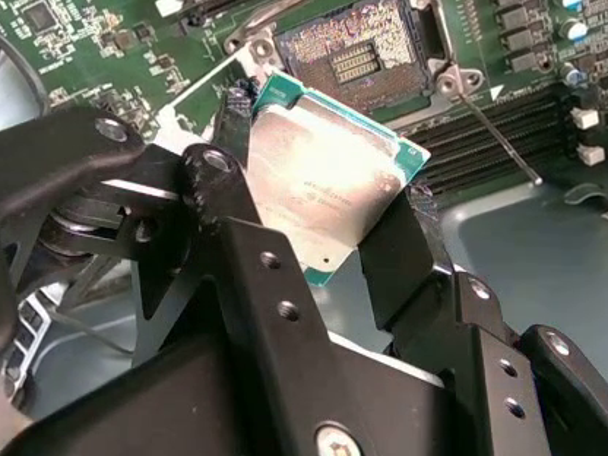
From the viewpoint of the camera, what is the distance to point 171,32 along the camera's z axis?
0.820ft

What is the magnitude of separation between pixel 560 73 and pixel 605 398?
20.1 centimetres

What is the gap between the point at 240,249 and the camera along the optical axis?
8.8cm

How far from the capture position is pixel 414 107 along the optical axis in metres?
0.271

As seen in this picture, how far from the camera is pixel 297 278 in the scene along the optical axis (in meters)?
0.088

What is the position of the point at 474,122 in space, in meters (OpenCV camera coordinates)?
(0.081, -0.051, 0.276)

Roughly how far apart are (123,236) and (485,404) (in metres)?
0.071

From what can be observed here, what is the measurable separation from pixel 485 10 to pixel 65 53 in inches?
7.38

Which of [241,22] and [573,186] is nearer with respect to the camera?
[241,22]

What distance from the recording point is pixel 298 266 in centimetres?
9.1

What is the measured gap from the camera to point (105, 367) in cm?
30.8

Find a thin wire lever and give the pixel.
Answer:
(500,139)

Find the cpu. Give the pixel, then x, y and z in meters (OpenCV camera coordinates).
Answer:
[325, 177], at (0.005, -0.013, 0.148)

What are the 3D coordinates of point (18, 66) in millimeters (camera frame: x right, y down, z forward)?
(-129, -73, 251)

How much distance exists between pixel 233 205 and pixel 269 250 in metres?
0.018

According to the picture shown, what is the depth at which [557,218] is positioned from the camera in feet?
0.907

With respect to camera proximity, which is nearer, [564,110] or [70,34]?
[70,34]

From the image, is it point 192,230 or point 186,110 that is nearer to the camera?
point 192,230

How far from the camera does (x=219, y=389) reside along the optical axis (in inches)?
2.84
